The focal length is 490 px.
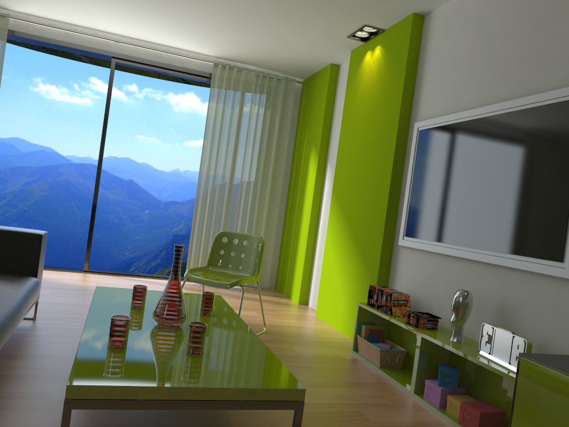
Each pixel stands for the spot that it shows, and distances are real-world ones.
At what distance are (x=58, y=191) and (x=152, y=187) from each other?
204 centimetres

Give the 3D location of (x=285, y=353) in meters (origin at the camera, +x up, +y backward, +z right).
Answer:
(-0.97, -3.43, 0.01)

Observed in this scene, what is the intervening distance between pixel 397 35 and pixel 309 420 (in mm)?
3047

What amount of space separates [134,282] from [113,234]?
6.56 m

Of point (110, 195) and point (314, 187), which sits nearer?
point (314, 187)

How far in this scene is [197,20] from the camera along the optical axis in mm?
4606

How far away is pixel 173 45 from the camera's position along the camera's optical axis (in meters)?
5.45

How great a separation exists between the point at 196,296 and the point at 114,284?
217 centimetres

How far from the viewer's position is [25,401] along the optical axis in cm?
216

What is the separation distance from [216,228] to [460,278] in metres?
3.34

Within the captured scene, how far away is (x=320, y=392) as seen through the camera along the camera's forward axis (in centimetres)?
276

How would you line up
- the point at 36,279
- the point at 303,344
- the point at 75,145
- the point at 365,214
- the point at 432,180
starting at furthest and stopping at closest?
the point at 75,145
the point at 365,214
the point at 303,344
the point at 432,180
the point at 36,279

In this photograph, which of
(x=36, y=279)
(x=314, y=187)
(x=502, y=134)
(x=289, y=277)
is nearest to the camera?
(x=502, y=134)

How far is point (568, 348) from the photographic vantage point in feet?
7.51

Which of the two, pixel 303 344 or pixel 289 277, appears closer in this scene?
pixel 303 344

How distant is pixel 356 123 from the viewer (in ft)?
14.9

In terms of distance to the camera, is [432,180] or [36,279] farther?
[432,180]

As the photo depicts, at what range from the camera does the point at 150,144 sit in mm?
11613

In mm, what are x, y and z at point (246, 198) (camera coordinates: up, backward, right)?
(177, -5910, -450)

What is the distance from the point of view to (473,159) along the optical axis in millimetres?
3039

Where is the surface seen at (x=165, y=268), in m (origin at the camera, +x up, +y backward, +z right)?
(-1.32, -11.78, -2.84)

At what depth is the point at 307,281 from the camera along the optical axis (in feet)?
17.6

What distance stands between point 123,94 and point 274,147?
6.78 meters
